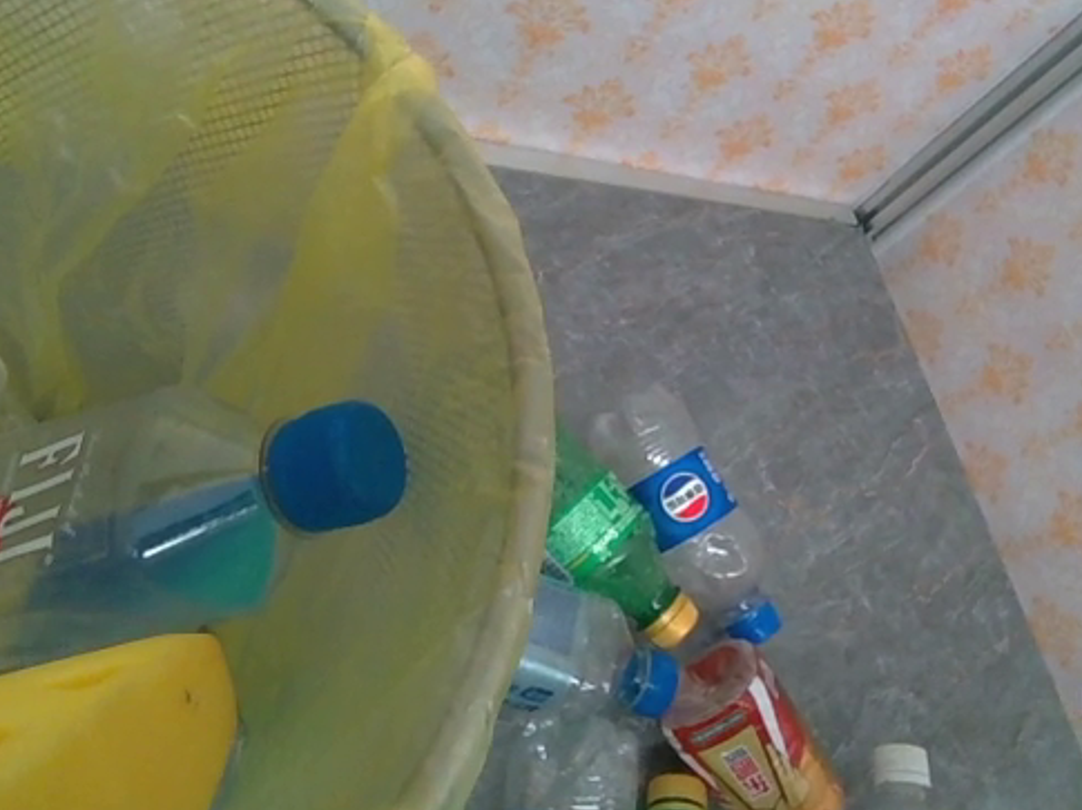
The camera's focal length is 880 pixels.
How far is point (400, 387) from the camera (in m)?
0.22
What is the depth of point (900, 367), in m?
0.75
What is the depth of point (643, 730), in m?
0.46
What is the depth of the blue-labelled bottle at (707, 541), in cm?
49.7
